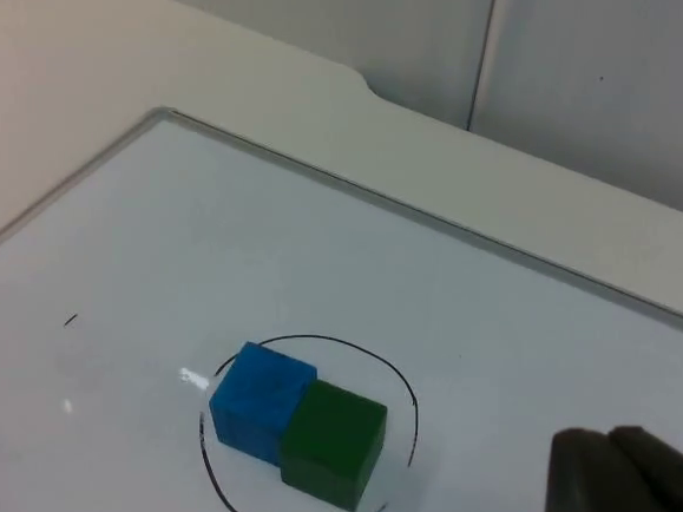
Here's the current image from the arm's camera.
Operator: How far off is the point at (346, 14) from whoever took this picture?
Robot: 72.9 cm
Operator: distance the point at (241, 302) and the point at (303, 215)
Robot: 10.4 cm
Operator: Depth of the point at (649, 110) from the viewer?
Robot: 62.7 cm
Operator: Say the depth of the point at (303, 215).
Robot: 59.8 cm
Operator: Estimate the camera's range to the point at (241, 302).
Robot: 53.3 cm
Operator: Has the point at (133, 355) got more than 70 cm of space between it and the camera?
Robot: Nope
